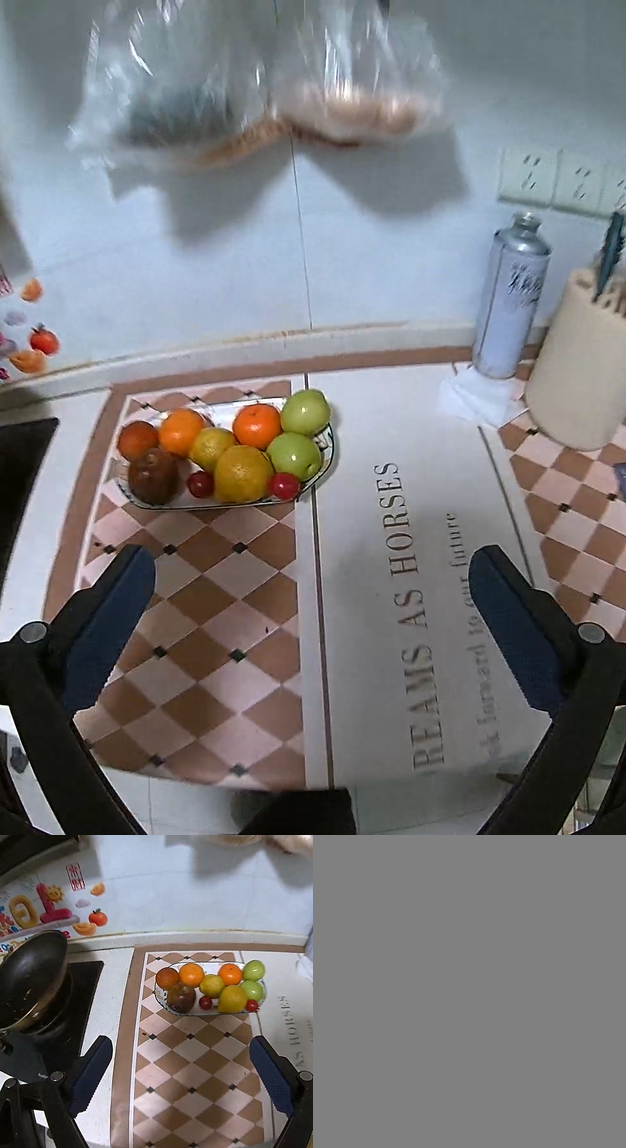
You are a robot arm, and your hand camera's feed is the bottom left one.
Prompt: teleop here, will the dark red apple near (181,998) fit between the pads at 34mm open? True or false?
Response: False.

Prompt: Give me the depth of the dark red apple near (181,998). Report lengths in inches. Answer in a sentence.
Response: The distance between the lens and the dark red apple near (181,998) is 15.3in.

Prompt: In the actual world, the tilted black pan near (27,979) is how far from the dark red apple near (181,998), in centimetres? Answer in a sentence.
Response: The distance from the tilted black pan near (27,979) to the dark red apple near (181,998) is 46.5cm.

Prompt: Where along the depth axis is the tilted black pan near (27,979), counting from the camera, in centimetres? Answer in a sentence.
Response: The z-distance from the camera to the tilted black pan near (27,979) is 42.1cm.

